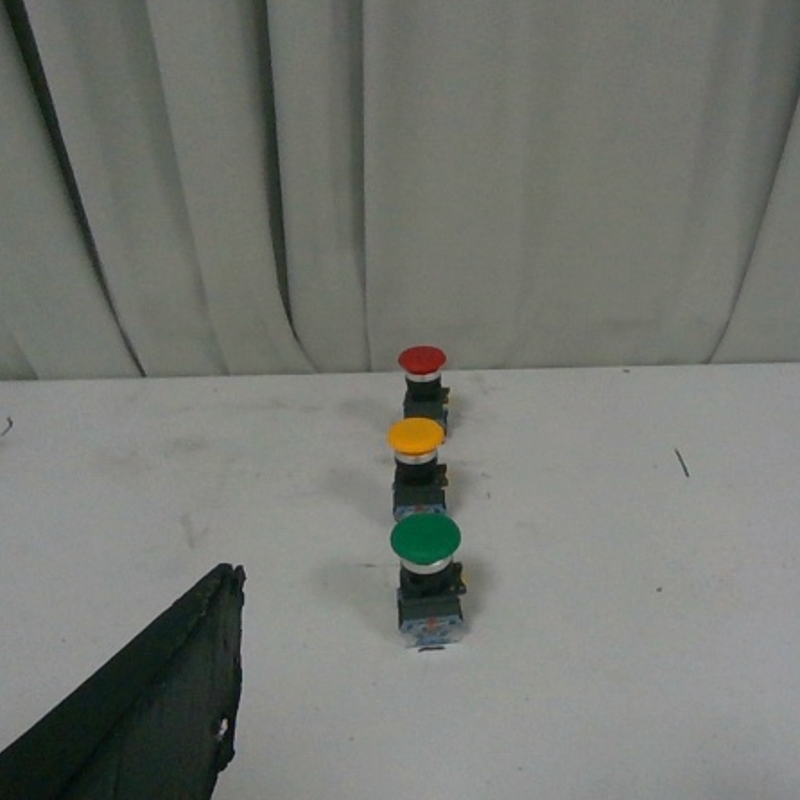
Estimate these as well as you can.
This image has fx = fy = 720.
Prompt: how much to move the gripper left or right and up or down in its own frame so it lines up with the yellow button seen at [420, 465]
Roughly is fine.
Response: Left: 27 mm / down: 201 mm

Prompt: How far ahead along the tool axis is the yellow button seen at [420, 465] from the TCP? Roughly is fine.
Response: 314 mm

